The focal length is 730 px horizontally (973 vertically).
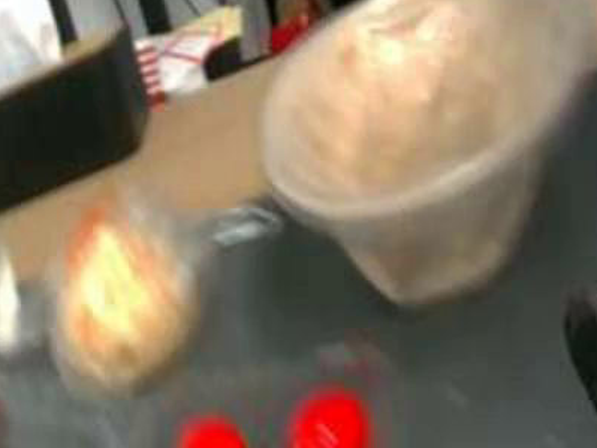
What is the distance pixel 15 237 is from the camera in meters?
0.579

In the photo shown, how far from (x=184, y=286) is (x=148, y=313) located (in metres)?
0.023

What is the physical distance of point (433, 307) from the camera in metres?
0.338

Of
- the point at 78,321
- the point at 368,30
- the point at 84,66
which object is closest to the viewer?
the point at 78,321

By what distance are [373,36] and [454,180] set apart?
0.622 ft

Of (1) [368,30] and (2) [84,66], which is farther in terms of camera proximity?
(2) [84,66]

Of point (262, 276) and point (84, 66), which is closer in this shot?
point (262, 276)

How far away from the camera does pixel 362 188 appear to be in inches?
15.24

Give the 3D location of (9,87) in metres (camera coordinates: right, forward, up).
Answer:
(-0.245, 0.596, 0.087)

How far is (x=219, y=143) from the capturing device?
0.584 metres

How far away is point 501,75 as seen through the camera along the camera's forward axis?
387 mm

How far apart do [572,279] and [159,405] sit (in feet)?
0.605

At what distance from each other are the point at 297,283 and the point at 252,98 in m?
0.277

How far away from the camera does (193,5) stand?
170.7cm

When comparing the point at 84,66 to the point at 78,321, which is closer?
the point at 78,321

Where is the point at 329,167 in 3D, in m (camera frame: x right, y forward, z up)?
(0.015, 0.381, 0.021)

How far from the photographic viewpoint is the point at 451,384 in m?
0.298

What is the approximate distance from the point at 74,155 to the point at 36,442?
0.335 meters

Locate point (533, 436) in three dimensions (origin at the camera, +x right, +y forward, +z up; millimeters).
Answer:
(81, 265, -56)

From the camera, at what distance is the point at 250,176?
0.516m

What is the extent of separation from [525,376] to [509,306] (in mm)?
38

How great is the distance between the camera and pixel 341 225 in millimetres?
285

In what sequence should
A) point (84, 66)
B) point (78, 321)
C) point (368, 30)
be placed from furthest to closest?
point (84, 66) → point (368, 30) → point (78, 321)
